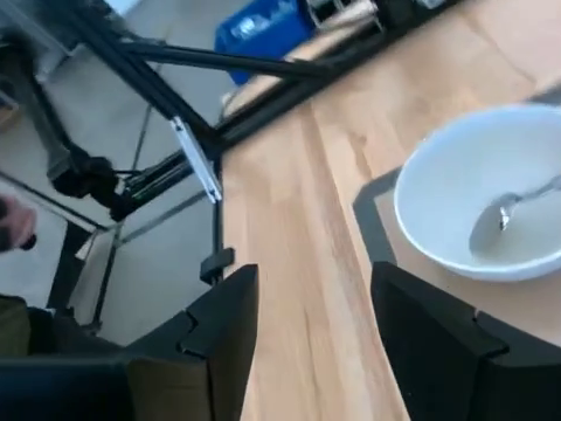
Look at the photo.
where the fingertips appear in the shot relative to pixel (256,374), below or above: above
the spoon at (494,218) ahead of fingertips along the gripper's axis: 221 millimeters
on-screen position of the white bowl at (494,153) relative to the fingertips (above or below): above
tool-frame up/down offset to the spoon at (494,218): 68 millimeters down
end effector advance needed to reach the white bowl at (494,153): 230 millimeters
